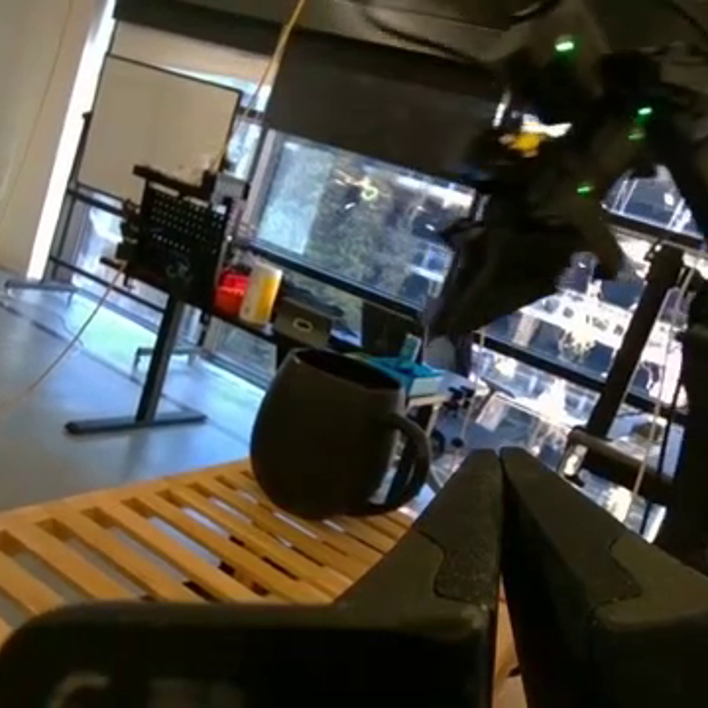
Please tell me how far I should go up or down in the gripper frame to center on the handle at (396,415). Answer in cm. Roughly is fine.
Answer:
down 13
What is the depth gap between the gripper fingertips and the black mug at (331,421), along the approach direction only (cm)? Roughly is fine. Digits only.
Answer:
30
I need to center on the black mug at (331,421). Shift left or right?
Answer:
left
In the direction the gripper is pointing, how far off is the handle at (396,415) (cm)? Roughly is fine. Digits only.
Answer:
31
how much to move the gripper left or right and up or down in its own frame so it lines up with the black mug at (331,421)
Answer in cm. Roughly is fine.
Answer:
left 8, then down 13
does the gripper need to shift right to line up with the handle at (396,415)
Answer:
No.
